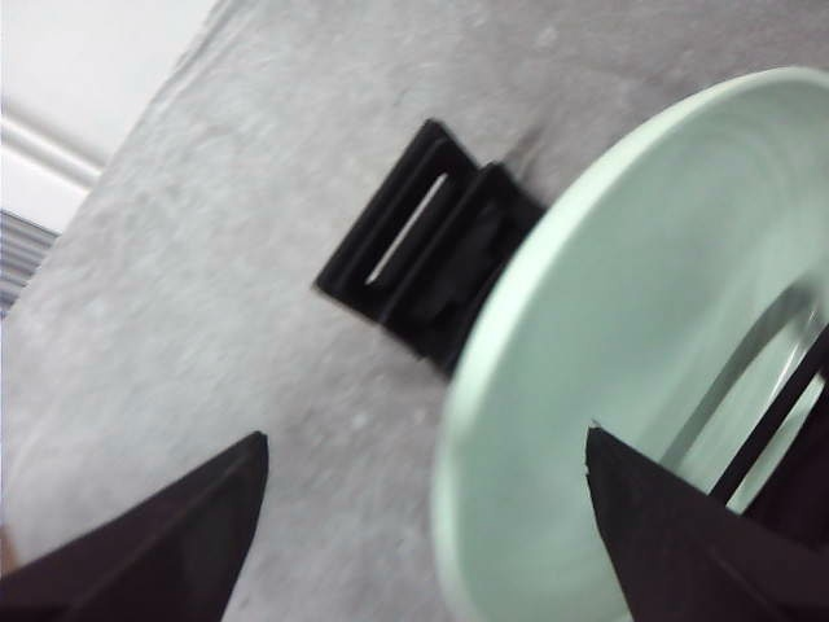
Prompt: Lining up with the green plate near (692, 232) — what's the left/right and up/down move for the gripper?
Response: right by 8.4 cm / up by 2.7 cm

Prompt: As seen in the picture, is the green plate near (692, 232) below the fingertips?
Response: no

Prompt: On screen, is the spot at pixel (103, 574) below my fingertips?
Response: yes

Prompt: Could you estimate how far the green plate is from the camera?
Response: 18.7 cm

